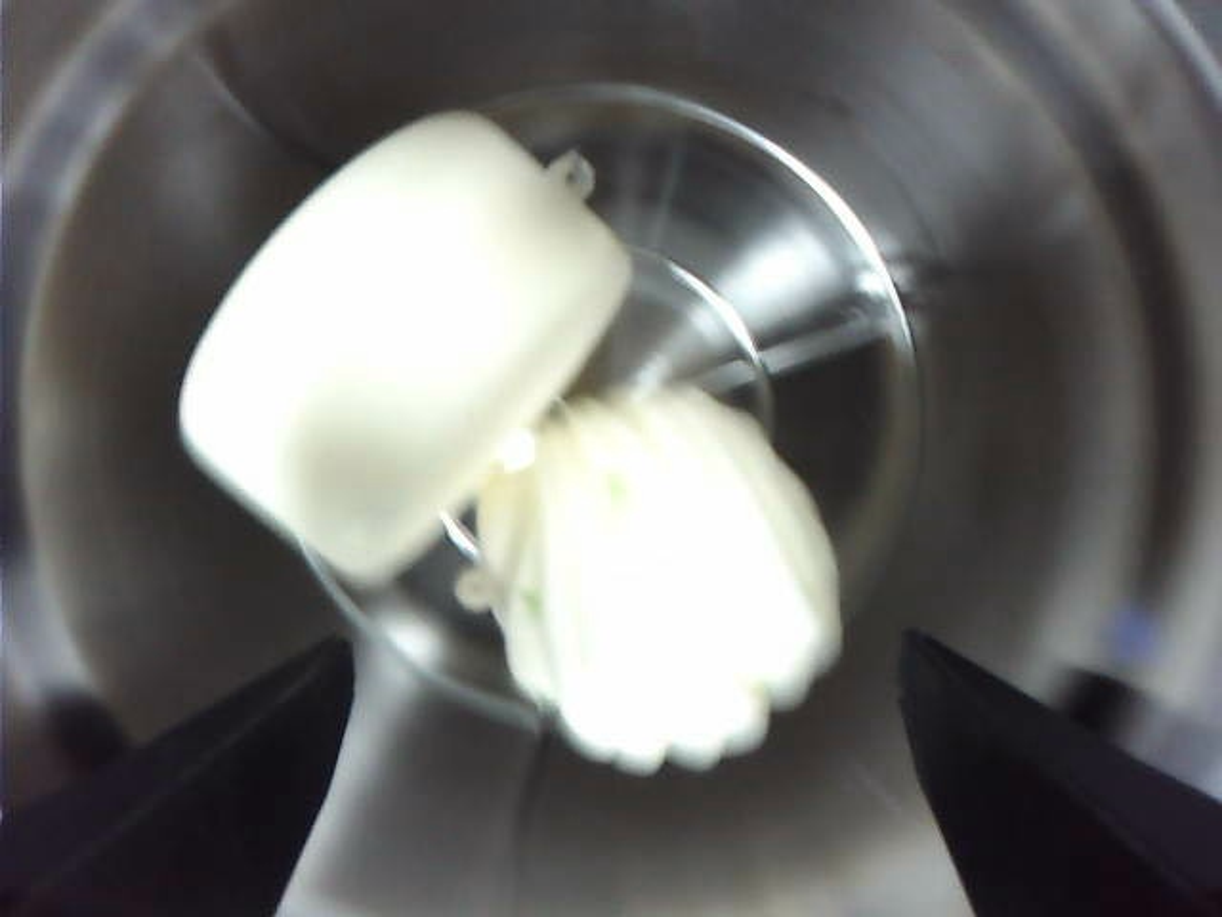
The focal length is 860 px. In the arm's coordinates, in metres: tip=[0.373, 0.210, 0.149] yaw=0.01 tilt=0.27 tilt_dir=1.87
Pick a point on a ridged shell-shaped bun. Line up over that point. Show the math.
Ridged shell-shaped bun: at (659, 575)
Going straight down, the gripper lands at: (642, 610)
Offset right in the image ≈ 0.003 m
Offset up in the image ≈ 0.006 m
Image right, in the arm's axes = (cos(yaw), sin(yaw)) = (cos(0.01), sin(0.01)) = (1.000, 0.010)
Image up, in the arm's axes = (-sin(yaw), cos(yaw)) = (-0.010, 1.000)
Move = offset right · image right + offset up · image up = 0.003 · (1.000, 0.010) + 0.006 · (-0.010, 1.000) = (0.003, 0.006) m
New position = tip + move = (0.373, 0.210) + (0.003, 0.006) = (0.376, 0.216) m
Length of the move = √(0.003² + 0.006²) = 0.007 m
Lined up before moving (within 0.02 m)? 0.007 < 0.02, so yes
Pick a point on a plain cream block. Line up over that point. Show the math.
Plain cream block: at (403, 335)
Going straight down, the gripper lands at: (642, 610)
Offset right in the image ≈ -0.038 m
Offset up in the image ≈ 0.046 m
Image right, in the arm's axes = (cos(yaw), sin(yaw)) = (cos(0.01), sin(0.01)) = (1.000, 0.010)
Image up, in the arm's axes = (-sin(yaw), cos(yaw)) = (-0.010, 1.000)
Move = offset right · image right + offset up · image up = -0.038 · (1.000, 0.010) + 0.046 · (-0.010, 1.000) = (-0.038, 0.046) m
New position = tip + move = (0.373, 0.210) + (-0.038, 0.046) = (0.335, 0.256) m
Length of the move = √((-0.038)² + 0.046²) = 0.060 m
Lined up before moving (within 0.02 m)? 0.060 ≥ 0.02, so no
